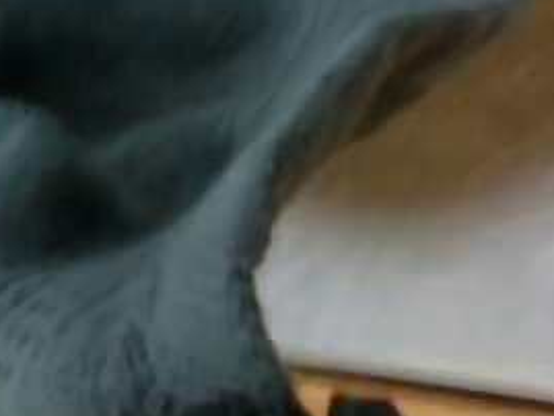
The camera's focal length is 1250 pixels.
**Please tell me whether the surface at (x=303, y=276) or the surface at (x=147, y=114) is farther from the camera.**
The surface at (x=303, y=276), I'd say.

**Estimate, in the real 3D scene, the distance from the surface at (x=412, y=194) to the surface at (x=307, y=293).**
Best guess: 0.052 meters.

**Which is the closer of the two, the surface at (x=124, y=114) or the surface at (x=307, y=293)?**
It's the surface at (x=124, y=114).

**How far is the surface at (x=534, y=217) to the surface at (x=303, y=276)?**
approx 0.080 meters

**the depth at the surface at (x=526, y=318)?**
0.353 meters, roughly.

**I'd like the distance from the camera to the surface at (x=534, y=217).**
Roughly 0.344 meters from the viewpoint.

